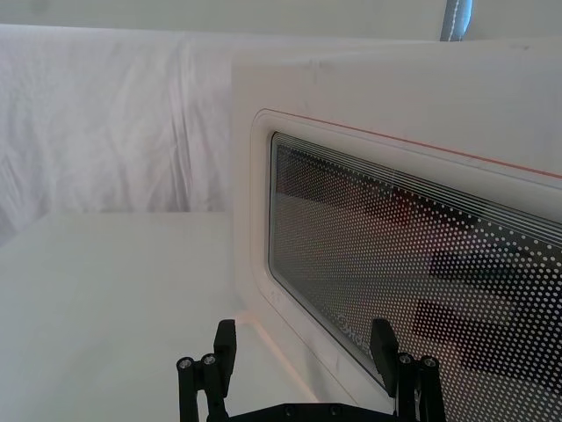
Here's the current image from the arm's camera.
Q1. How far is the spot at (46, 323) away from the spot at (53, 90)?
A: 43.0 cm
B: 71.0 cm
C: 193.9 cm
D: 117.3 cm
A1. A

Q2. If I'm looking through this camera, how far away is the spot at (46, 323)?
A: 35.4 cm
B: 49.7 cm
C: 69.7 cm
D: 97.9 cm
A2. A

Q3. Please identify which of the spot at (46, 357) and the spot at (53, 90) is nearest the camera.
A: the spot at (53, 90)
B: the spot at (46, 357)
A3. B

Q4. From the camera's point of view, how much farther is the spot at (66, 315) than the spot at (103, 385)?
A: 4.2 cm
B: 2.3 cm
C: 7.8 cm
D: 14.2 cm
A4. C

Q5. Report the depth value at the spot at (43, 166).
A: 153.5 cm
B: 238.6 cm
C: 98.7 cm
D: 63.5 cm
A5. D

Q6. does the spot at (49, 45) exceed 100 cm in distance from the camera
A: Yes
B: No
A6. B

Q7. The spot at (103, 385) from the spot at (46, 357), distance?
A: 15.3 cm
B: 7.2 cm
C: 22.3 cm
D: 10.4 cm
A7. B

